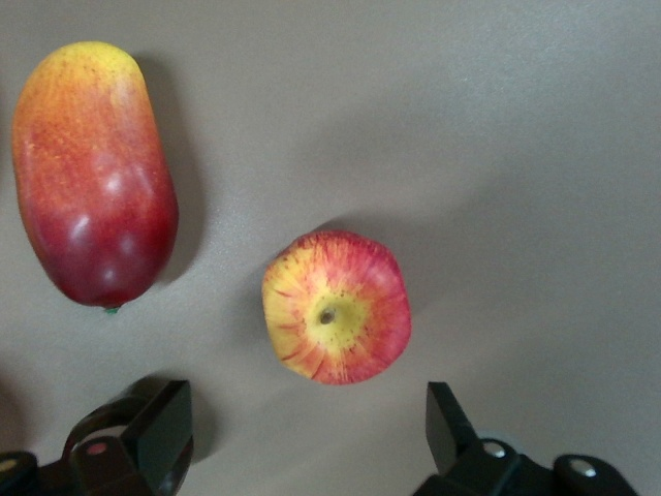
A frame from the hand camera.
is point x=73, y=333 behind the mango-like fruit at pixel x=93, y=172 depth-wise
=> Yes.
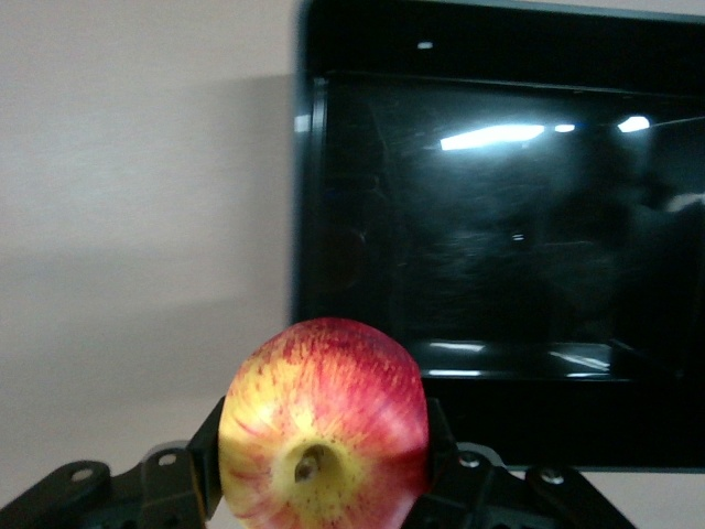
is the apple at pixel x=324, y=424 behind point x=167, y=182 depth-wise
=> No.
